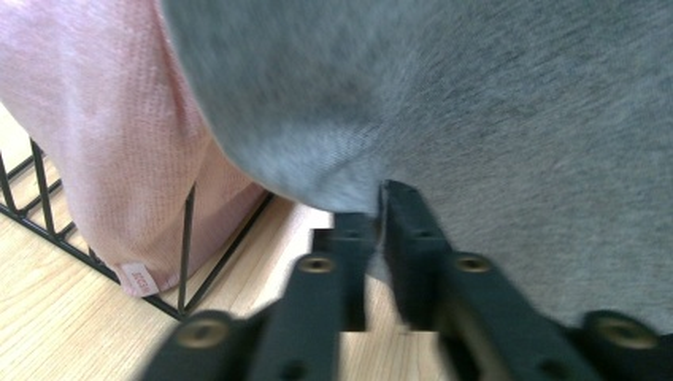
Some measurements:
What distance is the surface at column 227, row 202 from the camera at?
Approximately 20.1cm
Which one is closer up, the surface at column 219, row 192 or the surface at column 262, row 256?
The surface at column 219, row 192
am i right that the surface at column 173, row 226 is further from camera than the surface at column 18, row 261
No
